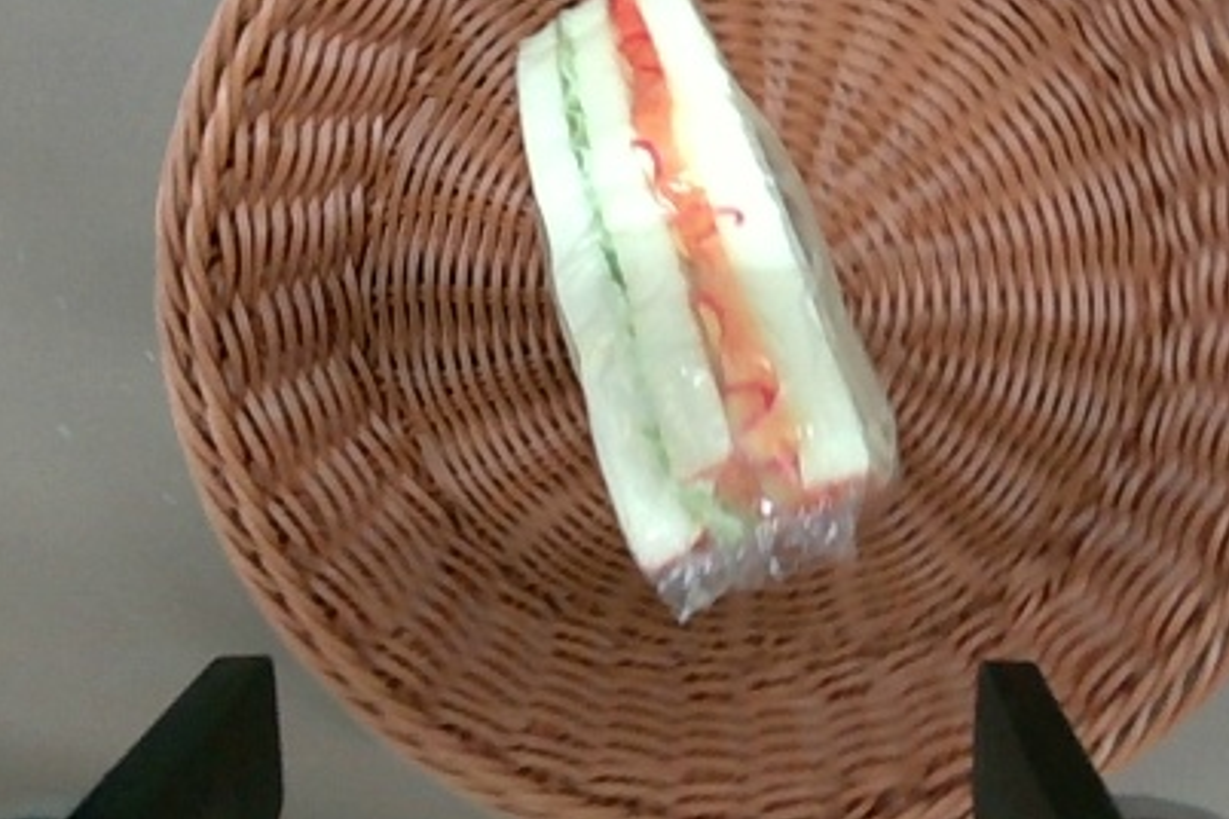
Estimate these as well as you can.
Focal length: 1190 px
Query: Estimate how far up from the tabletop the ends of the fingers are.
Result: I'd estimate 7.1 in.
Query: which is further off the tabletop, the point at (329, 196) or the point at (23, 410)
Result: The point at (329, 196) is higher.
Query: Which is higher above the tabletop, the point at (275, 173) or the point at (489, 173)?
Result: The point at (275, 173) is higher.
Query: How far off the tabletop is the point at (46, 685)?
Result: It's 0.0 in up.
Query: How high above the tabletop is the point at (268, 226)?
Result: It's 1.5 in up.
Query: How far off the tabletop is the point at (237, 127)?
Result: Its height is 2.0 in.
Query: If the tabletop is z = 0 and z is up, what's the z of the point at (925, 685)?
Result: Its height is 1.0 in.
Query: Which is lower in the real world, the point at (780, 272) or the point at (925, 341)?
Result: The point at (925, 341) is lower.
